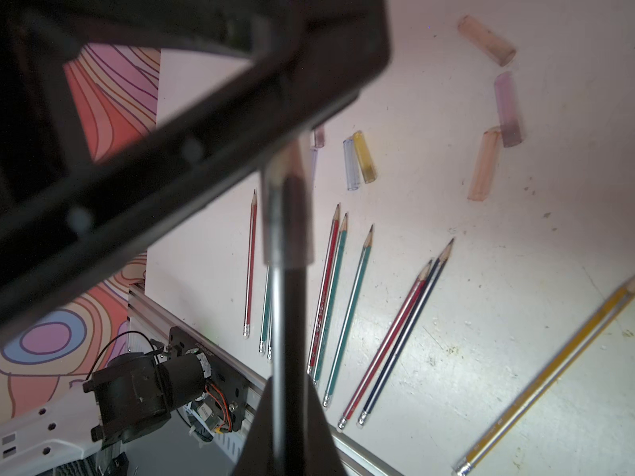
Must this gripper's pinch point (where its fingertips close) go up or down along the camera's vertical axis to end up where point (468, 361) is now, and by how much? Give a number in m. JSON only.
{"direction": "down", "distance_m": 0.040}

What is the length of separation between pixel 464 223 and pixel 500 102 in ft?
0.290

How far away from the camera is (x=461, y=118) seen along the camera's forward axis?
9.01 inches

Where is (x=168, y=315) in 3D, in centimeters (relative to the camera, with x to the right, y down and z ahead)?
(-27.6, 13.4, 46.9)

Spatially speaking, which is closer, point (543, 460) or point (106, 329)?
point (543, 460)

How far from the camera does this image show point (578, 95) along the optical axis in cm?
19.4

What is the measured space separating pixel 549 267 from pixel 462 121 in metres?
0.118

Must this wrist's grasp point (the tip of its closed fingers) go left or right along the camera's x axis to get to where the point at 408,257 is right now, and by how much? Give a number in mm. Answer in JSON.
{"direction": "right", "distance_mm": 89}

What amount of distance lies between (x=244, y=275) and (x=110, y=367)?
193 millimetres

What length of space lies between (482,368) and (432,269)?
7.6cm

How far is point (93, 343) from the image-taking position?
533 mm

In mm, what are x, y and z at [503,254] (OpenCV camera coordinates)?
(137, 11, 211)

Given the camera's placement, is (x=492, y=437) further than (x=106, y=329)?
No

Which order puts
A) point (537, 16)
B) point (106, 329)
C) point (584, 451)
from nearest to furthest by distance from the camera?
point (584, 451) < point (537, 16) < point (106, 329)

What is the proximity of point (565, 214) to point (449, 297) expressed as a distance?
0.296ft

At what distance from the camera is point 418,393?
0.787 ft

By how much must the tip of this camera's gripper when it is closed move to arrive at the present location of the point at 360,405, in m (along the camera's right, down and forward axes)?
(0.050, 0.103, 0.172)

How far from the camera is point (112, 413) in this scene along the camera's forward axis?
0.927 feet

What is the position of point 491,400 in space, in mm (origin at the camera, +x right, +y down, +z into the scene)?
(129, 113, 212)

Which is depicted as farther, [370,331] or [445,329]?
[370,331]

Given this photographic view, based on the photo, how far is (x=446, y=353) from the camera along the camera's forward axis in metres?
0.229

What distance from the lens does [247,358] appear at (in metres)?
0.353

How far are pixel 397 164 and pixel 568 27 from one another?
132 millimetres

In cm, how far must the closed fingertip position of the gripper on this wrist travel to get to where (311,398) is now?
1.8

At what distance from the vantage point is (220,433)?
0.366 m

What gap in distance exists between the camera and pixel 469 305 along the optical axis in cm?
22.1

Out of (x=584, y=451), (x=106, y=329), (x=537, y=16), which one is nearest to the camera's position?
(x=584, y=451)
